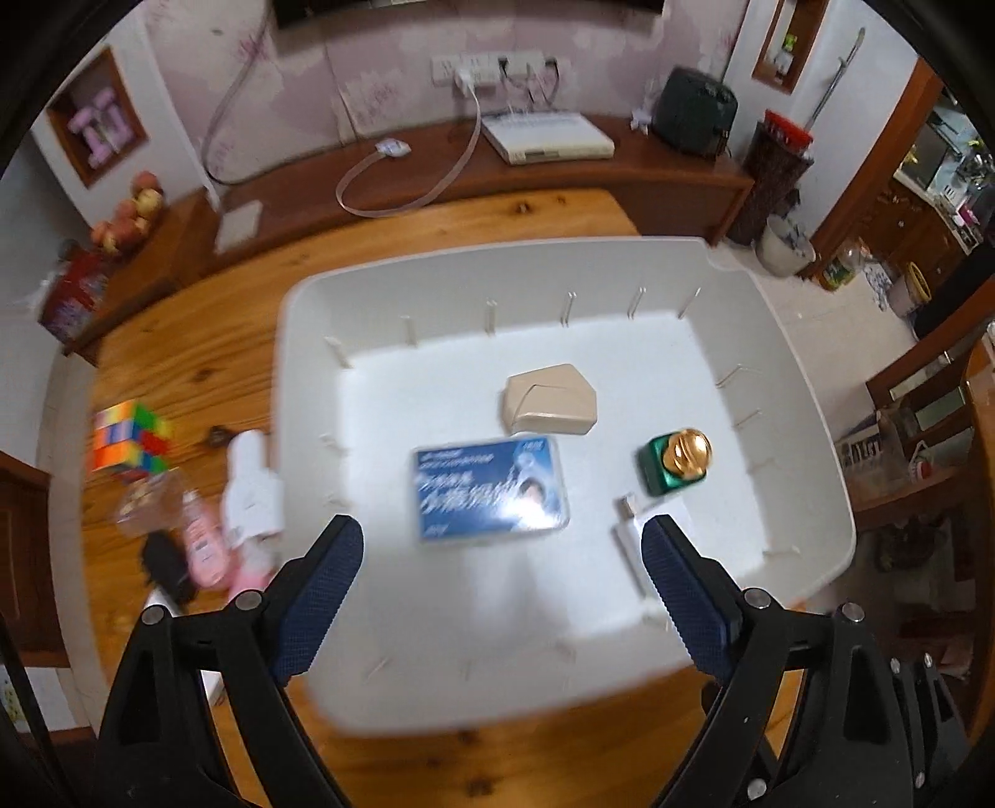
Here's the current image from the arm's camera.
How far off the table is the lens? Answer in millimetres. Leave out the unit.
246
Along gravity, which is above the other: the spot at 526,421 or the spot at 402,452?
spot at 526,421
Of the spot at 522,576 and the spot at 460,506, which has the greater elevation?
spot at 460,506
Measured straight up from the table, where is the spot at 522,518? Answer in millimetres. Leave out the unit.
35
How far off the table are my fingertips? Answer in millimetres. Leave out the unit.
112
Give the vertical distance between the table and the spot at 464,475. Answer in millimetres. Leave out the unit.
35
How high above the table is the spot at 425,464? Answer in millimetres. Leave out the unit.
35
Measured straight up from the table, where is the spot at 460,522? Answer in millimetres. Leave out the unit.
35
